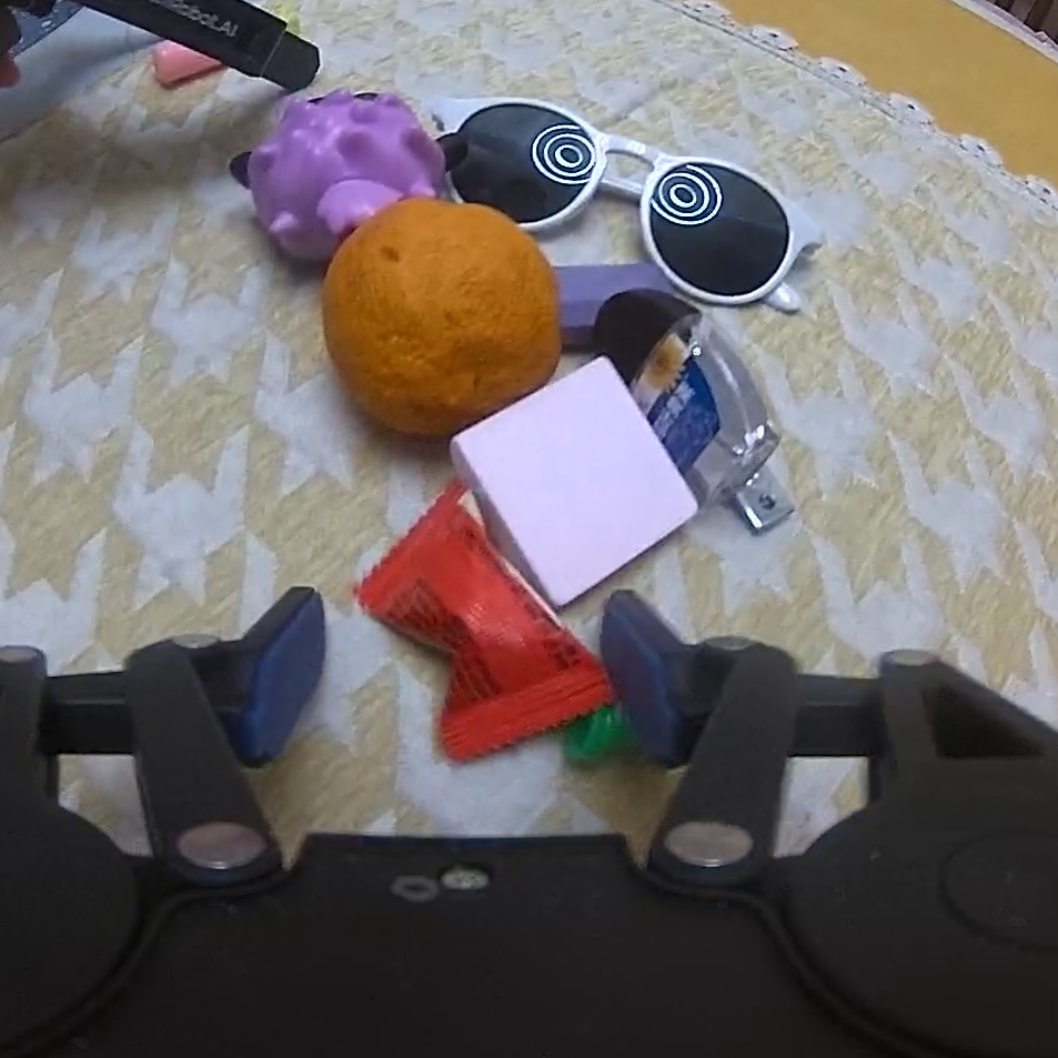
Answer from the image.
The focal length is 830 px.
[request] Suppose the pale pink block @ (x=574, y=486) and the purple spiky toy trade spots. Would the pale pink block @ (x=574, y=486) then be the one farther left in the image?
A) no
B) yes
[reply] B
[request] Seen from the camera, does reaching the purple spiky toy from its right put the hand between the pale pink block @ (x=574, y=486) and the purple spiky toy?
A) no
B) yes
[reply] B
